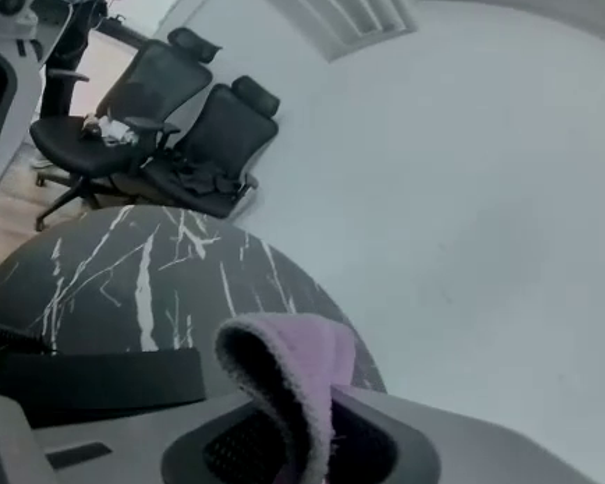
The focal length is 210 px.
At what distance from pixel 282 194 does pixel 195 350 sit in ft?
3.455

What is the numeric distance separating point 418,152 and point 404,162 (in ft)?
0.208

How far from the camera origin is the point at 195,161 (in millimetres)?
1273

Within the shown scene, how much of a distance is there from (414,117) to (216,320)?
38.63 inches

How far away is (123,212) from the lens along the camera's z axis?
31.7 cm

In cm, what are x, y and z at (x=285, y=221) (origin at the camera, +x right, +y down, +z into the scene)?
(-8.4, -10.3, 103.6)

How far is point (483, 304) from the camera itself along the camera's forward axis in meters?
0.427

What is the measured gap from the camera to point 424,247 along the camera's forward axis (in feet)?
1.908

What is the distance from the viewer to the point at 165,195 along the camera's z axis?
0.968 metres

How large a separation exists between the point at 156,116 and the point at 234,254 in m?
1.060

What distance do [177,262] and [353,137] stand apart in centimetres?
92.2

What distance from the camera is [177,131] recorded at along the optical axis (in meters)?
1.030

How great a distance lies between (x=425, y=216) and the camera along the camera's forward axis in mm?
612

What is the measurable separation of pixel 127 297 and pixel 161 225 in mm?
178

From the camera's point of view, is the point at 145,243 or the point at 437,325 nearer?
the point at 145,243

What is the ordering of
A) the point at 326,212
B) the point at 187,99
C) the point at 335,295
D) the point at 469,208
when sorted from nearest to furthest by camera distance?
the point at 469,208
the point at 335,295
the point at 326,212
the point at 187,99

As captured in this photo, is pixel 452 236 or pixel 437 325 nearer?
pixel 437 325

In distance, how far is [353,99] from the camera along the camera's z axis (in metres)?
1.057

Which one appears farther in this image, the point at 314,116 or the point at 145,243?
the point at 314,116

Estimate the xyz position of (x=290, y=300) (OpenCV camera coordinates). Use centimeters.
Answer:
(-2.8, 13.6, 47.9)

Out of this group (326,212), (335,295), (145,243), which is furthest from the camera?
(326,212)

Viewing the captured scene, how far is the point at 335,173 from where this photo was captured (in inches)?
36.71

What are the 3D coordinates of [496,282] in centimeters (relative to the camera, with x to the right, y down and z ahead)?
(50.4, 8.2, 42.6)
